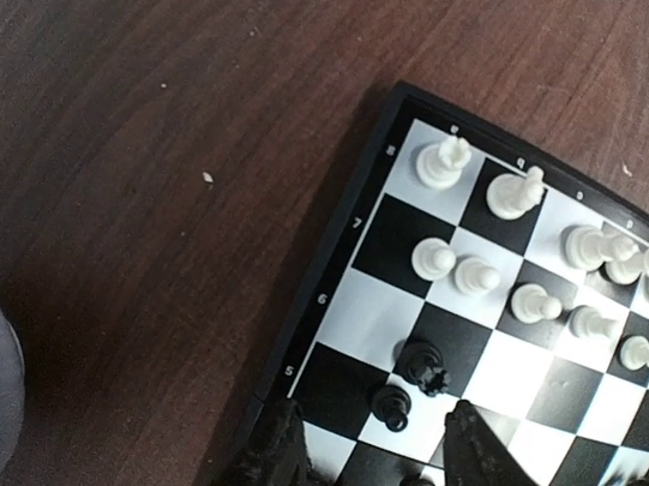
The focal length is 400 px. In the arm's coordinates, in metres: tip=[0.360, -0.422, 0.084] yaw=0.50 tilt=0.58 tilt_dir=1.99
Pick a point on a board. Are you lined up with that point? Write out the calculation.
Board: pixel (580, 419)
Going straight down, the gripper lands at: (367, 369)
Gap right in the image ≈ 0.098 m
Gap up in the image ≈ -0.032 m
Image right, in the arm's axes = (cos(yaw), sin(yaw)) = (cos(0.50), sin(0.50)) = (0.878, 0.479)
Image up, in the arm's axes = (-sin(yaw), cos(yaw)) = (-0.479, 0.878)
Move = gap right × image right + gap up × image up = 0.098 × (0.878, 0.479) + (-0.032) × (-0.479, 0.878) = (0.101, 0.019) m
Target = tip + move = (0.360, -0.422) + (0.101, 0.019) = (0.461, -0.403) m
Length of the move = √(0.101² + 0.019²) = 0.103 m
Lined up (within 0.02 m)? 0.103 ≥ 0.02, so no
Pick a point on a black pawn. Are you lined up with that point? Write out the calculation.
Black pawn: pixel (390, 402)
Going straight down, the gripper lands at: (367, 369)
Gap right in the image ≈ 0.009 m
Gap up in the image ≈ -0.013 m
Image right, in the arm's axes = (cos(yaw), sin(yaw)) = (cos(0.50), sin(0.50)) = (0.878, 0.479)
Image up, in the arm's axes = (-sin(yaw), cos(yaw)) = (-0.479, 0.878)
Move = gap right × image right + gap up × image up = 0.009 × (0.878, 0.479) + (-0.013) × (-0.479, 0.878) = (0.014, -0.007) m
Target = tip + move = (0.360, -0.422) + (0.014, -0.007) = (0.374, -0.429) m
Length of the move = √(0.014² + (-0.007)²) = 0.016 m
Lined up (within 0.02 m)? 0.016 < 0.02, so yes
